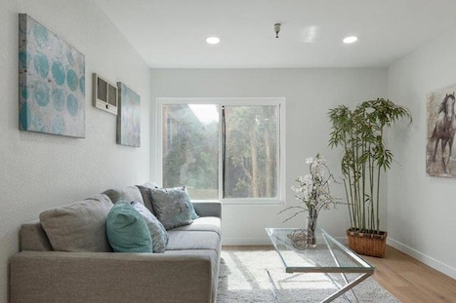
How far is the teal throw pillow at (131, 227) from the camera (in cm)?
184.8
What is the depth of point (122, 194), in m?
2.631
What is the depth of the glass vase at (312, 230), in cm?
266.8
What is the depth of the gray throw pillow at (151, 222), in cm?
216.6
